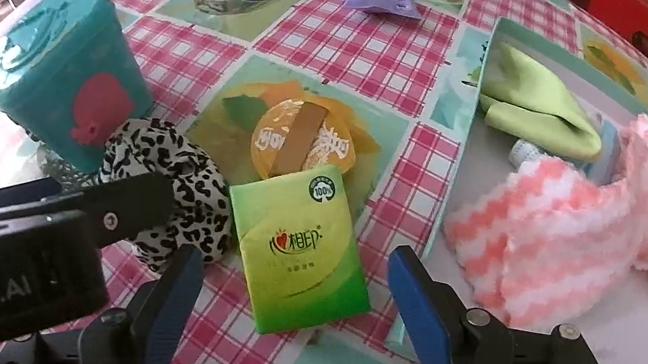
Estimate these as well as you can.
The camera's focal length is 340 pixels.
Q1. Where along the depth axis is the green tissue pack, counting from the camera in centimetres? Round it. Reply in plain English.
A1. I'd estimate 13 centimetres.

Q2. To grasp the green tissue pack, what opening width is needed in centimetres? Round it. Reply in plain English.
A2. Just about 5 centimetres.

Q3. What distance is there between the pink-and-white knitted cloth at 561,240 and the green cloth at 533,107 in centimetres? Round it. Reply in plain English.
A3. They're about 8 centimetres apart.

Q4. What is the distance between the camera and the green cloth at 533,107 in centimetres? Round it. Reply in plain English.
A4. 16 centimetres or so.

